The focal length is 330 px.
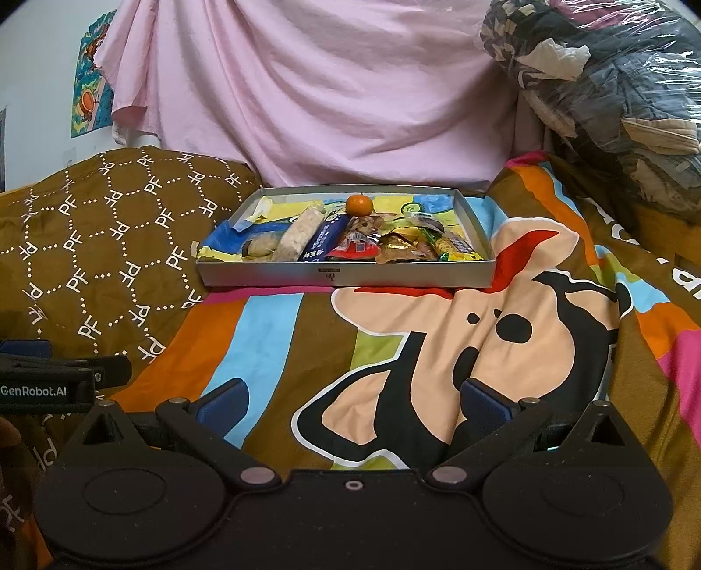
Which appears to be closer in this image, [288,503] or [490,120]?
[288,503]

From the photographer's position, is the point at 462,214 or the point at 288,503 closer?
the point at 288,503

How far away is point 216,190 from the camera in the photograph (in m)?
0.466

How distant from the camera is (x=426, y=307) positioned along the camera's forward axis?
0.337m

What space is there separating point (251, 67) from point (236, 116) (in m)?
0.121

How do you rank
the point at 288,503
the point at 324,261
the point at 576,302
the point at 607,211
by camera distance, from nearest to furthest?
the point at 288,503 < the point at 576,302 < the point at 324,261 < the point at 607,211

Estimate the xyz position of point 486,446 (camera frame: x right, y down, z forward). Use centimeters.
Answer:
(3.0, 3.3, 6.5)

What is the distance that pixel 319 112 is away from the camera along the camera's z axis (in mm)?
534

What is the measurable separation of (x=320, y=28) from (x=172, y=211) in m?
0.447

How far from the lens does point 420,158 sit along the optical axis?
0.556 m

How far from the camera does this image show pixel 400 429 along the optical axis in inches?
8.81

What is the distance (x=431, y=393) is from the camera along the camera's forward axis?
0.846 ft

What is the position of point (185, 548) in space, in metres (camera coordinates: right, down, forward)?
(-0.026, 0.037, 0.034)

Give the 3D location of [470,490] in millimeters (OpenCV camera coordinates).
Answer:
(22, 36, 52)

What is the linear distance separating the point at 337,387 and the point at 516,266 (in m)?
0.254

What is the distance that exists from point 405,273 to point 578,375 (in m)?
0.202

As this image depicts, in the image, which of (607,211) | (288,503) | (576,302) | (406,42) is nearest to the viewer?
(288,503)

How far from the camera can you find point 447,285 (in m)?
0.346

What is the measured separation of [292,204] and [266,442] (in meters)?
0.426

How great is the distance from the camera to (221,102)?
0.490 metres

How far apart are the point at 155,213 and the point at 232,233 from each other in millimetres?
125

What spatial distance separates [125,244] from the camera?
35.7 centimetres

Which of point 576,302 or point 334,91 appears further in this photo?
point 334,91
